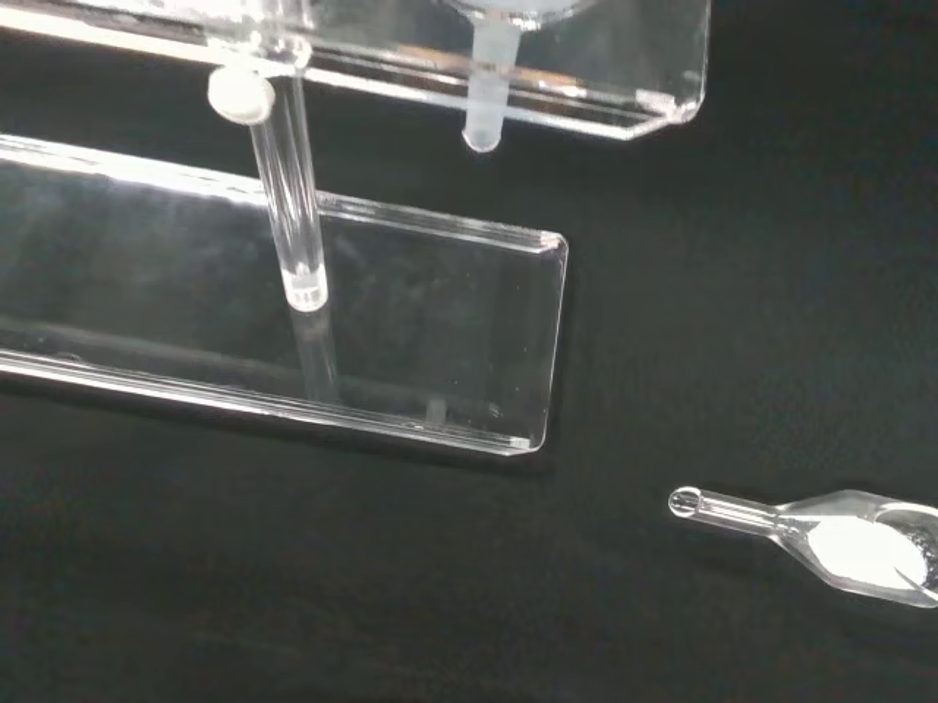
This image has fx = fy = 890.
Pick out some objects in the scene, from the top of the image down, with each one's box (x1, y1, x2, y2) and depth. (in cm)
- clear acrylic rack: [0, 0, 709, 455]; 34.9 cm
- white plastic funnel: [453, 0, 592, 152]; 17.5 cm
- clear glass tube: [251, 76, 328, 312]; 25.3 cm
- clear glass funnel: [668, 486, 938, 608]; 32.4 cm

